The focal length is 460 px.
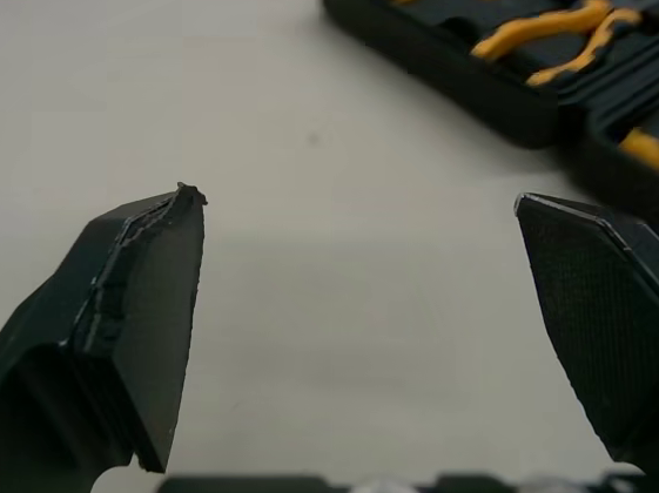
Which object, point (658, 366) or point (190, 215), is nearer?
point (658, 366)

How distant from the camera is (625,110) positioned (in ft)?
0.652

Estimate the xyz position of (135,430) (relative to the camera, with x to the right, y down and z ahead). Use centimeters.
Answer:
(-2.6, 2.5, 6.3)

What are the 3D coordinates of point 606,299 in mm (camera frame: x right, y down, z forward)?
(42, 8, 68)

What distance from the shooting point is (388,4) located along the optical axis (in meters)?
0.270

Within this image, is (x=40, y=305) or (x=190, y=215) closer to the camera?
(x=40, y=305)

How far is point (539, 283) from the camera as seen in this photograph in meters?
0.090

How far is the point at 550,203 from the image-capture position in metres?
0.084

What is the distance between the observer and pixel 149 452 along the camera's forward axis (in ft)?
0.217

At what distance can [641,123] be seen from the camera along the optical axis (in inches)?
7.69

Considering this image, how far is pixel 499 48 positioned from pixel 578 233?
0.195m

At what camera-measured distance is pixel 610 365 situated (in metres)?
0.069

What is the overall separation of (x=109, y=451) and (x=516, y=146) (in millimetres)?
205

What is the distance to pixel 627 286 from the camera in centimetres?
6.4

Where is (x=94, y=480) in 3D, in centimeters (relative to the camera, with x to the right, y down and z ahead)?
(-3.3, 3.3, 6.4)

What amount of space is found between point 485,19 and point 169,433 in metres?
0.259

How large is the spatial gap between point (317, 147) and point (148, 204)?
0.499 feet

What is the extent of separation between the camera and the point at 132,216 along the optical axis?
0.238ft
